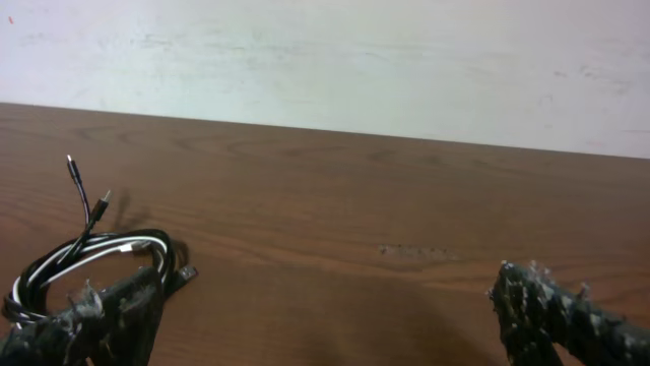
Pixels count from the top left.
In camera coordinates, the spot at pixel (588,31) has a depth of 484 millimeters.
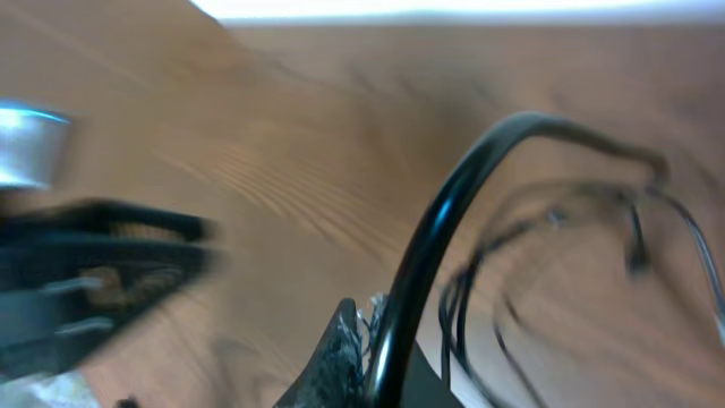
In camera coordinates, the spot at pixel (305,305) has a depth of 486 millimeters.
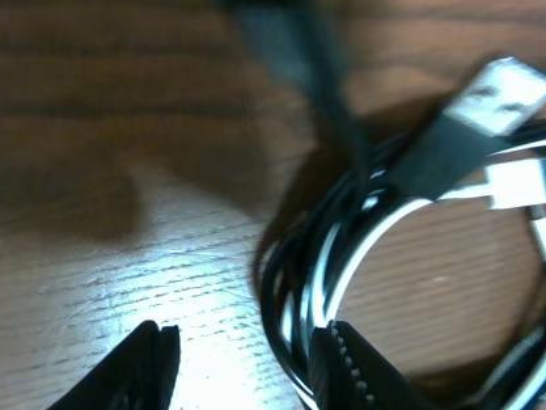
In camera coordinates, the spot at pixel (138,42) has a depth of 103 millimeters.
